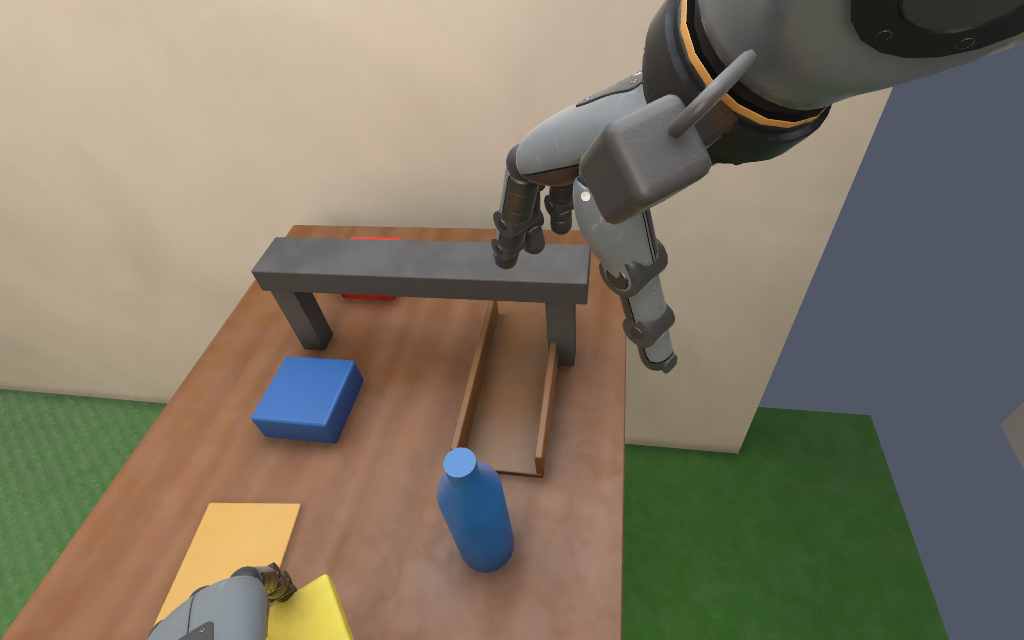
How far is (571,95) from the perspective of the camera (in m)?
0.763

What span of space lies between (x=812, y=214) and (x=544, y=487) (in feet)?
2.084

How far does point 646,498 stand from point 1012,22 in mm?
1321

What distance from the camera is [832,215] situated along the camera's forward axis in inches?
32.94

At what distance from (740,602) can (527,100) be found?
3.594 feet

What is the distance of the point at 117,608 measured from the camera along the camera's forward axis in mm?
489

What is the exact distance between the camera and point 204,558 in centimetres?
50.9

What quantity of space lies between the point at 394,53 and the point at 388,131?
125 mm

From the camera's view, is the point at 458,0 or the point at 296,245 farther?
the point at 458,0

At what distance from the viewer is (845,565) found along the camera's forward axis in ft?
3.829

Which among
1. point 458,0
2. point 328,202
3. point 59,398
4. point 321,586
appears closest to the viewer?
point 321,586

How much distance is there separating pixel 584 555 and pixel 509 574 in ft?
0.229

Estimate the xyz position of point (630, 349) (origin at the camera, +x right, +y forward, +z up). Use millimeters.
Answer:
(254, 1142, -63)

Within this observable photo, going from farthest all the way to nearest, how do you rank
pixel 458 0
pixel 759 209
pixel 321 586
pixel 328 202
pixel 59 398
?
pixel 59 398 → pixel 328 202 → pixel 759 209 → pixel 458 0 → pixel 321 586

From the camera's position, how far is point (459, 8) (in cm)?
70.2

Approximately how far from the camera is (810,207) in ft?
2.731

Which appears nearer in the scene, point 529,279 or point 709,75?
point 709,75

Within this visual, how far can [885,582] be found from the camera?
113.7 cm

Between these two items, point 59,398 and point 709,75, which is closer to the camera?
point 709,75

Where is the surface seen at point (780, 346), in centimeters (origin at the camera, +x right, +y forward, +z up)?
(53.7, 106.5, -5.3)

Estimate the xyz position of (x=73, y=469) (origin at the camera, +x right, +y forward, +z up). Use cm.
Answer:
(-126.1, 153.0, -43.0)

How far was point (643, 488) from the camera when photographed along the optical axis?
133.1cm

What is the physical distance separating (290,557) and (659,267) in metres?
0.457
